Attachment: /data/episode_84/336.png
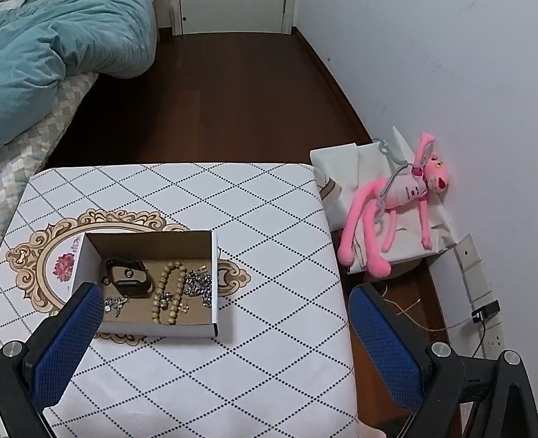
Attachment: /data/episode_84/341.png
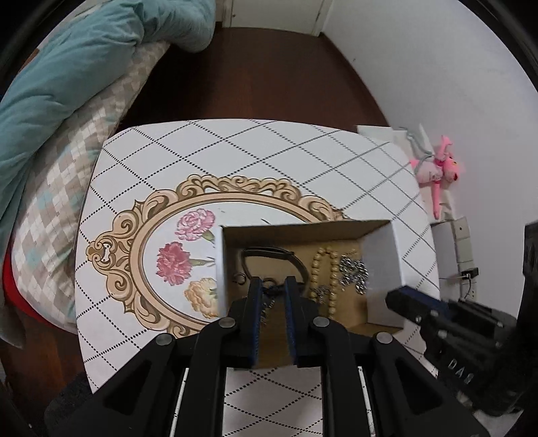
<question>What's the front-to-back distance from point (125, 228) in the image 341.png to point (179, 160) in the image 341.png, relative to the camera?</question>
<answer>1.4 inches</answer>
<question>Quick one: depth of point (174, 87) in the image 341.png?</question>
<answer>32.5 inches</answer>
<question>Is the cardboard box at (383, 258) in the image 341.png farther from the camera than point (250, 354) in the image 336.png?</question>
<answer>No</answer>
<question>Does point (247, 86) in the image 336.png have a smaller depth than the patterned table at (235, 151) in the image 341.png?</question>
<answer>No</answer>
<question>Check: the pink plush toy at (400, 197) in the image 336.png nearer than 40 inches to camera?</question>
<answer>Yes</answer>
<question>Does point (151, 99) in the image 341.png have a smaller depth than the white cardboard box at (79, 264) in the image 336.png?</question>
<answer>No</answer>
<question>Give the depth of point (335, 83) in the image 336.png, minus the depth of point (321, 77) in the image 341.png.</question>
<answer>16.1 inches</answer>
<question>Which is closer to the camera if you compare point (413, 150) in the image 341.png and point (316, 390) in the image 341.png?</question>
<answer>Point (316, 390) in the image 341.png</answer>
